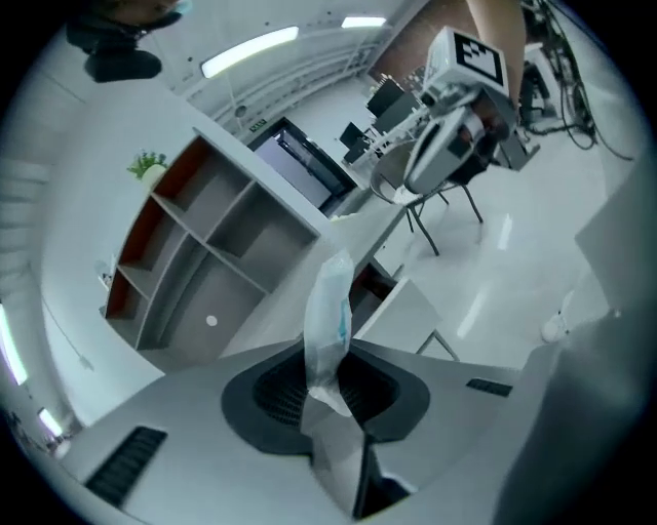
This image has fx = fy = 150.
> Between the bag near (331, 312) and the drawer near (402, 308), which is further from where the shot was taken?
The drawer, by depth.
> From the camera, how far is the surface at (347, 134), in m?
Close to 2.514 metres.
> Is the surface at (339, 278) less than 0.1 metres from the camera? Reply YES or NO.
YES.
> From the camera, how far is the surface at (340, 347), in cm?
Close to 8.7 centimetres.
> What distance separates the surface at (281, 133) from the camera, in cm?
Approximately 305.8 centimetres.
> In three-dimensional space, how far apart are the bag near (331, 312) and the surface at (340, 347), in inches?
Looks like 0.9 inches.
